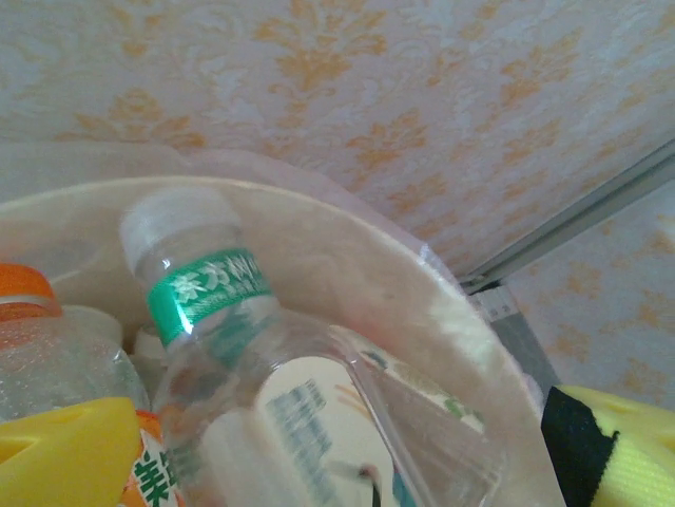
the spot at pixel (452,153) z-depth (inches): 11.5
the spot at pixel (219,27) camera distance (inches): 5.7
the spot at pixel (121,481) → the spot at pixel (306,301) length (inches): 5.6
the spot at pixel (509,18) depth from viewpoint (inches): 7.5
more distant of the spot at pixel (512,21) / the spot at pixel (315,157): spot at pixel (315,157)
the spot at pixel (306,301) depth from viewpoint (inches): 9.0
